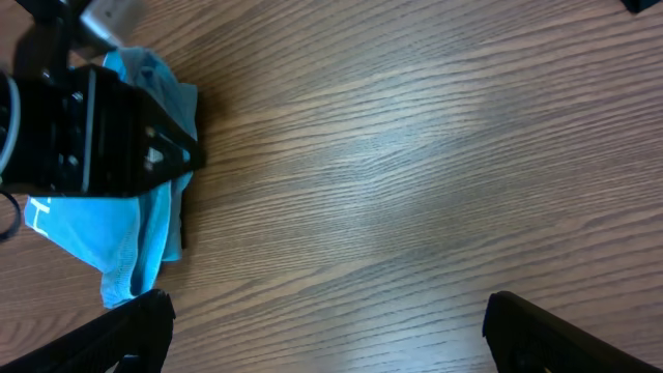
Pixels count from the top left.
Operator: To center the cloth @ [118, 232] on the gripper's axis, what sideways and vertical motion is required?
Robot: Shift 185 mm to the left and 88 mm down.
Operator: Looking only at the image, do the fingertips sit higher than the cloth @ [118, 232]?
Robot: No.
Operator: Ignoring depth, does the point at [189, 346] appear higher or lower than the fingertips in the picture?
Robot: The point at [189, 346] is lower in the picture.
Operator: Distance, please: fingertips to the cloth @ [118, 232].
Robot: Estimated at 270 mm.
